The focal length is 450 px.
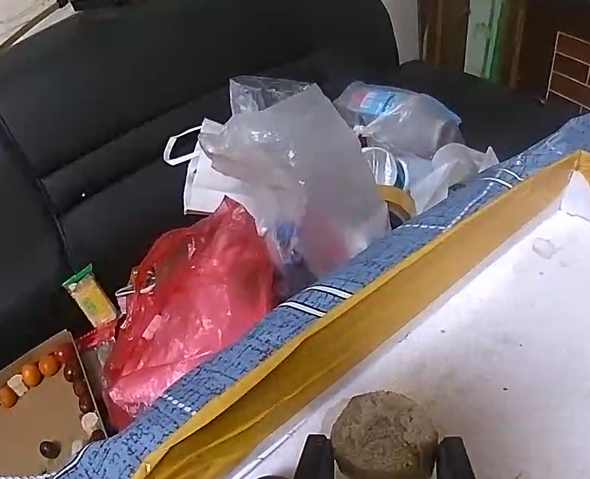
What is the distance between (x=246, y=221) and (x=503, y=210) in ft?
1.24

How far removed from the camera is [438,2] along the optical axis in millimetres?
1096

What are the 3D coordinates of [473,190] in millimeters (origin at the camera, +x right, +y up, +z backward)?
(107, 33, -262)

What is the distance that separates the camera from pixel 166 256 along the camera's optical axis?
0.49 meters

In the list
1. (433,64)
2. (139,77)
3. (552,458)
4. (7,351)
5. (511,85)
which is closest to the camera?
(552,458)

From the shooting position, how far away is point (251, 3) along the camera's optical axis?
0.82 meters

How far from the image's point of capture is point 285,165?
490 mm

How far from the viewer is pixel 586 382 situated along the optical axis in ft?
0.50

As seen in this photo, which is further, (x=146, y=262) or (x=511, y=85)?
(x=511, y=85)

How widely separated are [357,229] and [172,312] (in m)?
0.24

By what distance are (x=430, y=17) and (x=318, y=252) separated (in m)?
0.97

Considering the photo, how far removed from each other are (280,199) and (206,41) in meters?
0.46

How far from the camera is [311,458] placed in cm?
9.9

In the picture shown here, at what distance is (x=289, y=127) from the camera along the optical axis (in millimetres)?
518

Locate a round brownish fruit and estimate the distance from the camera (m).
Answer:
(385, 441), 0.107 m

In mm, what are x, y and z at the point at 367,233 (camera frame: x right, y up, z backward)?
(92, 8, -572)

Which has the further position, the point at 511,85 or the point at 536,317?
the point at 511,85

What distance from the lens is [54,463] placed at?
473 millimetres
